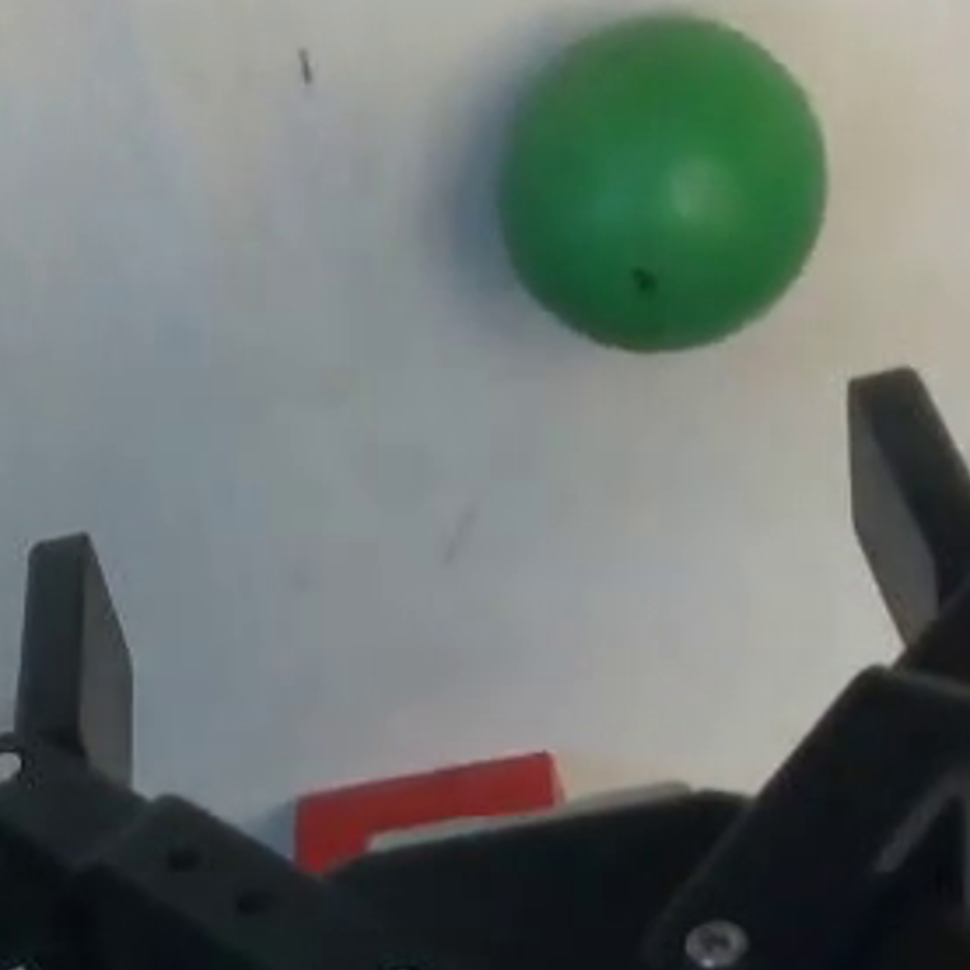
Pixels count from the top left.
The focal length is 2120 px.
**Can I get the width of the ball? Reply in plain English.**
Probably around 4.2 cm.

